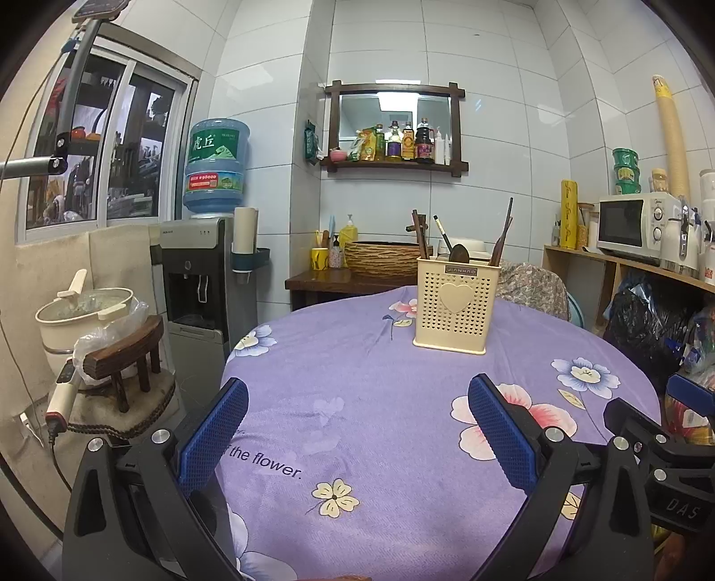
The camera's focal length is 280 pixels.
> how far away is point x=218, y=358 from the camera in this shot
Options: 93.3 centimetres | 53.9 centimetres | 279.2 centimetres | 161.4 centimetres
93.3 centimetres
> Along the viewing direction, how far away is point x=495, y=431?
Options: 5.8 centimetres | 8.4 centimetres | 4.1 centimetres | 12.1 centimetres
8.4 centimetres
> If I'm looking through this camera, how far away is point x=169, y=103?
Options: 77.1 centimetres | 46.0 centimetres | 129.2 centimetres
77.1 centimetres
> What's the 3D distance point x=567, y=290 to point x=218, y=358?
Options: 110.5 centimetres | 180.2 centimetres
180.2 centimetres
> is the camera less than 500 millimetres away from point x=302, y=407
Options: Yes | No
Yes
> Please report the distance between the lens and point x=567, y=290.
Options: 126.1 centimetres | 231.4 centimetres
126.1 centimetres
